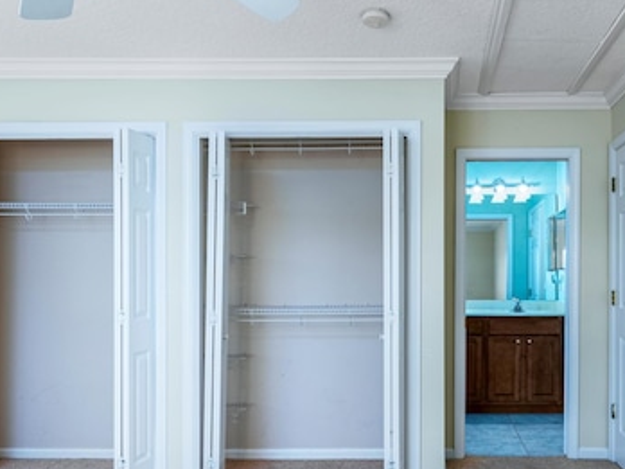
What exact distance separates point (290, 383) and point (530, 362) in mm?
2255

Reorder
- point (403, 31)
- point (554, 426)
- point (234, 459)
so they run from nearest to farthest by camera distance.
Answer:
point (403, 31)
point (234, 459)
point (554, 426)

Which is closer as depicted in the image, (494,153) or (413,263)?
(413,263)

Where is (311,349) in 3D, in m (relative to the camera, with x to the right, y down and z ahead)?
(0.00, 0.75, 3.50)

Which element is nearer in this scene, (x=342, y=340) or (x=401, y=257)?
(x=401, y=257)

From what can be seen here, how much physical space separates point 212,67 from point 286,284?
1.35 meters

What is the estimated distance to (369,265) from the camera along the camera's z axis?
3.50 meters

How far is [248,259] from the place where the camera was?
3554 millimetres

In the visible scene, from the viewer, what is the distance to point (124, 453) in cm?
283

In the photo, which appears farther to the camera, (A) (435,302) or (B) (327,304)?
(B) (327,304)

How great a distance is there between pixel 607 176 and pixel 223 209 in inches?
95.8

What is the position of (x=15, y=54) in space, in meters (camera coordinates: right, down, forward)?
(-1.58, -0.95, 3.14)

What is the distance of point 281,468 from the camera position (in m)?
3.28

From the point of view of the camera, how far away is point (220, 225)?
2.92 metres

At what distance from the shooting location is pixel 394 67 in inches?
120

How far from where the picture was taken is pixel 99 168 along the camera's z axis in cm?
366

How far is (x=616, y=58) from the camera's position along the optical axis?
2926mm

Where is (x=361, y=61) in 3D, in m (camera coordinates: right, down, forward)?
(0.28, -0.93, 3.06)

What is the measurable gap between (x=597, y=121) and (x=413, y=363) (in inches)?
79.3

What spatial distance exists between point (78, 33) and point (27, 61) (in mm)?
555

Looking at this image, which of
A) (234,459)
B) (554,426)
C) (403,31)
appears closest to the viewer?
(403,31)

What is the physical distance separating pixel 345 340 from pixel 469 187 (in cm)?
249

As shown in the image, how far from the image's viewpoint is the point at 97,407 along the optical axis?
355 centimetres
